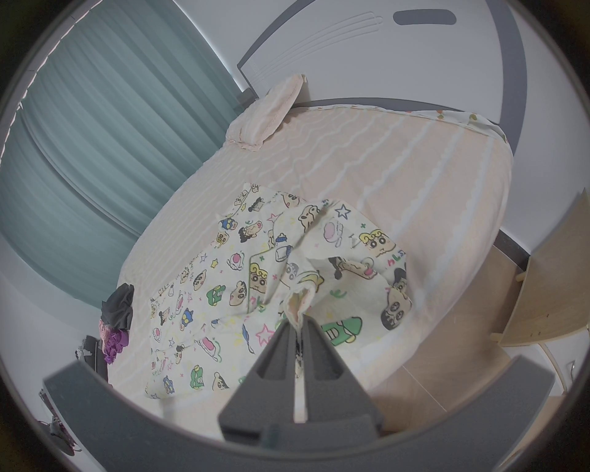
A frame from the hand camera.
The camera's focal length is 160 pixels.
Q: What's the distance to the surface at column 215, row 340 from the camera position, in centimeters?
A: Depth: 20.6 cm.
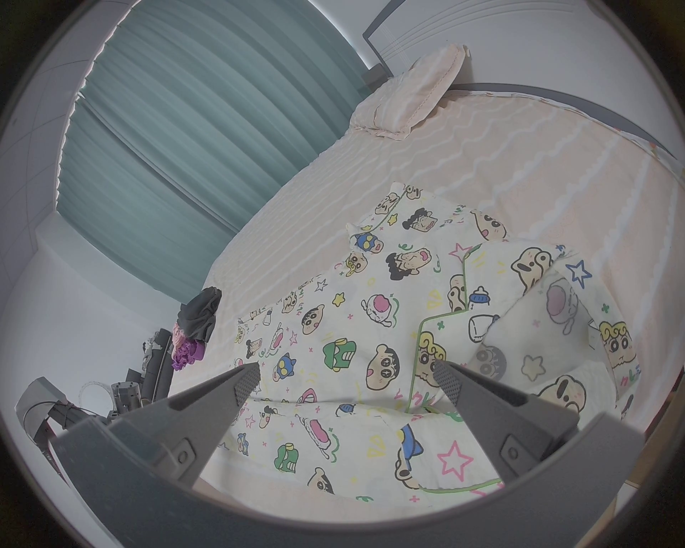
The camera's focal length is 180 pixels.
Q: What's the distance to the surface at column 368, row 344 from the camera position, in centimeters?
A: Depth: 21.5 cm.
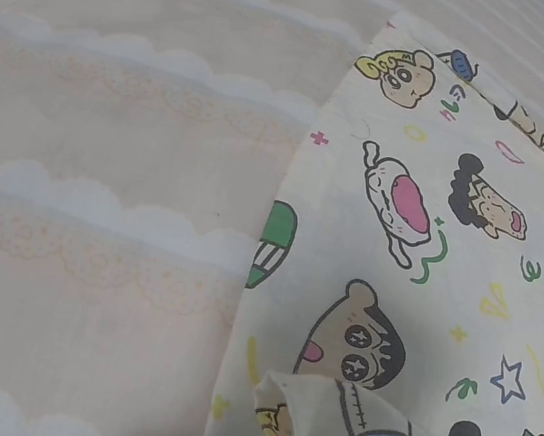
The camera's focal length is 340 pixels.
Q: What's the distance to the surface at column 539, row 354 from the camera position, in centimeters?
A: Depth: 14.0 cm.
